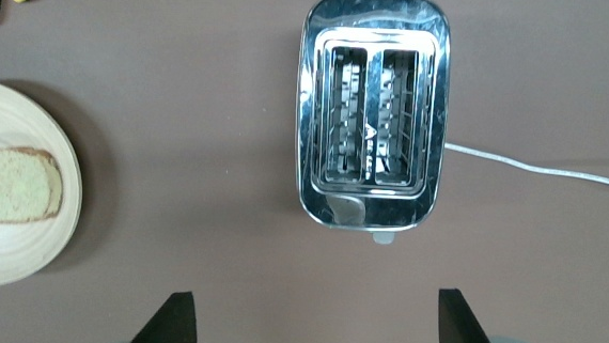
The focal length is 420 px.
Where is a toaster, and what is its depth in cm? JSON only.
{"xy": [374, 135], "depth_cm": 42.6}
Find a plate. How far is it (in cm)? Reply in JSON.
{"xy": [32, 243], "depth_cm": 61.3}
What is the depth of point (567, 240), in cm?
62.5
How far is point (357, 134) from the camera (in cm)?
44.0
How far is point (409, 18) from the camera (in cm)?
40.4
